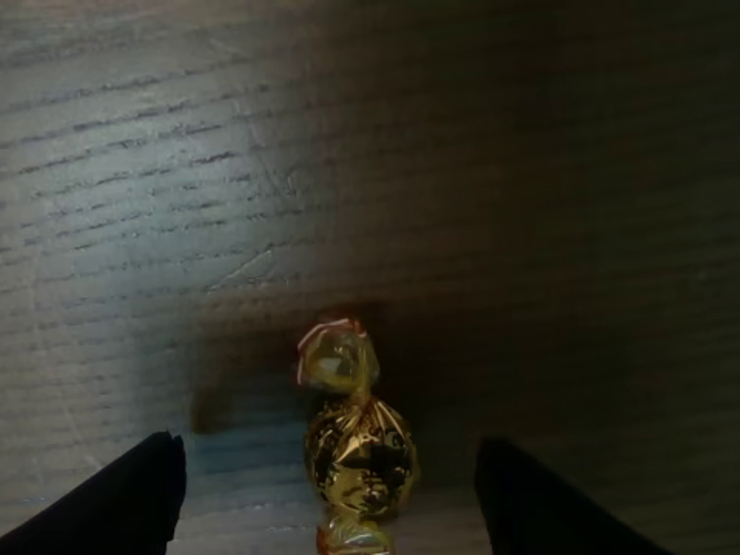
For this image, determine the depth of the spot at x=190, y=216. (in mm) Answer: 95 millimetres
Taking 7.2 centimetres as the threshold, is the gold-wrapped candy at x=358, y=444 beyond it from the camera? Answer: yes
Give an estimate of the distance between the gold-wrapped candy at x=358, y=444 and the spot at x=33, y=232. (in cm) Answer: 7.4 centimetres
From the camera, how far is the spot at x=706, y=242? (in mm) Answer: 107 millimetres
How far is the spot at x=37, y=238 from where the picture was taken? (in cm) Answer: 9.3 centimetres
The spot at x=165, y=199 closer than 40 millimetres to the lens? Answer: no
